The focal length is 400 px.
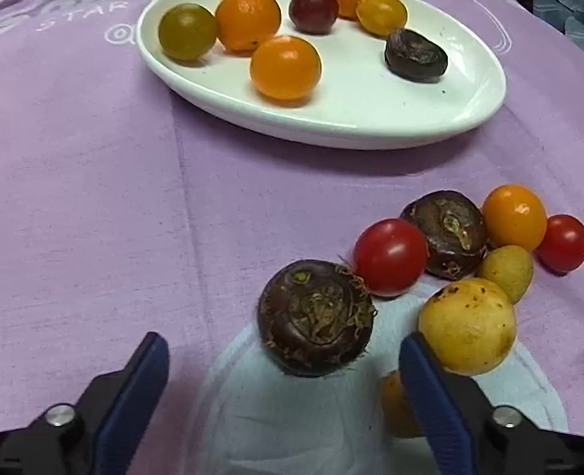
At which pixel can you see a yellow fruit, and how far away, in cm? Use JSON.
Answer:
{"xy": [468, 324], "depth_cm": 12.2}

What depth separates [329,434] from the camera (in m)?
0.12

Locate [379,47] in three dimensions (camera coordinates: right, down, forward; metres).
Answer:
(0.069, -0.149, 0.280)

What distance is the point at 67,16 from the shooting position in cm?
26.8

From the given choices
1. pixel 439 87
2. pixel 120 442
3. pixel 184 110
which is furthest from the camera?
pixel 439 87

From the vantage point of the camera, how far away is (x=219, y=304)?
0.15 metres

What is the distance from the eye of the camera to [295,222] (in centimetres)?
17.5

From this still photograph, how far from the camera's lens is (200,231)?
16.6cm

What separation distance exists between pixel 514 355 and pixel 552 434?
0.298ft

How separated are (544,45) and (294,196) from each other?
0.38m

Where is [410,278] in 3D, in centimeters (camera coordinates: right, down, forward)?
(4.6, 1.6, 14.8)

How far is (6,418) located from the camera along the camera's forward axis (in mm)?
107

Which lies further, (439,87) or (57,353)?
(439,87)

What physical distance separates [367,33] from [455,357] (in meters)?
0.27

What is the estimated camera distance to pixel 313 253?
167 millimetres

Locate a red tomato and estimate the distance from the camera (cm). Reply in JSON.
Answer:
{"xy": [390, 255], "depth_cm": 14.4}

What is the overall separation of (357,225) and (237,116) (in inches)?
2.92

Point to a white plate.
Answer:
(347,122)

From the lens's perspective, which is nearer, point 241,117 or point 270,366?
point 270,366

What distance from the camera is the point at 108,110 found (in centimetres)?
20.6
